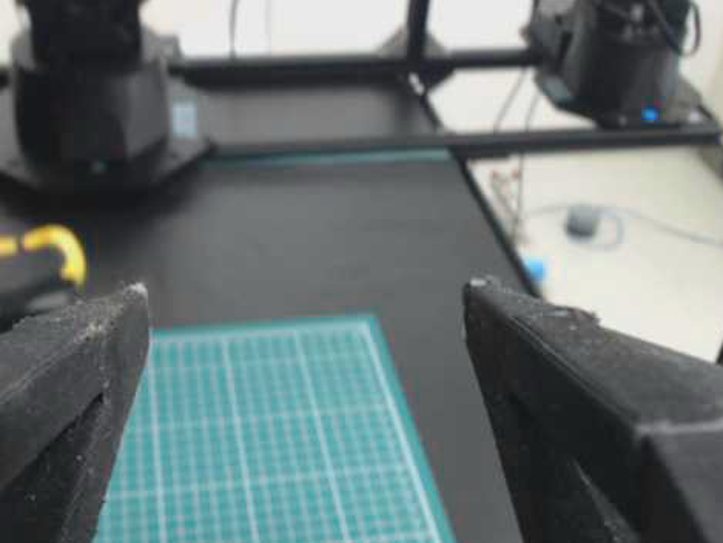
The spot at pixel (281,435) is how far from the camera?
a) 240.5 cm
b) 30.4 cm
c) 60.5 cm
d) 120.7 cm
c) 60.5 cm

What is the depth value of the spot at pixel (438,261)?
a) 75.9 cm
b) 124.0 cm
a) 75.9 cm

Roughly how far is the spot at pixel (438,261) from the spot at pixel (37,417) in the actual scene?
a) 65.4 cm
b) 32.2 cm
a) 65.4 cm

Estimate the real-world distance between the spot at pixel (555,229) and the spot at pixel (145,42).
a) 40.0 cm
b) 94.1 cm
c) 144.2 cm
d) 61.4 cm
c) 144.2 cm

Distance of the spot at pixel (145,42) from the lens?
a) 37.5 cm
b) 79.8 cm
b) 79.8 cm

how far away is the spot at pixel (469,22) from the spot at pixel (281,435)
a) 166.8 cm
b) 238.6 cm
a) 166.8 cm

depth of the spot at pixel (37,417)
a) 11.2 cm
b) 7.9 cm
a) 11.2 cm

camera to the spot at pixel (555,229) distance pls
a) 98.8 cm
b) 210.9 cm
b) 210.9 cm

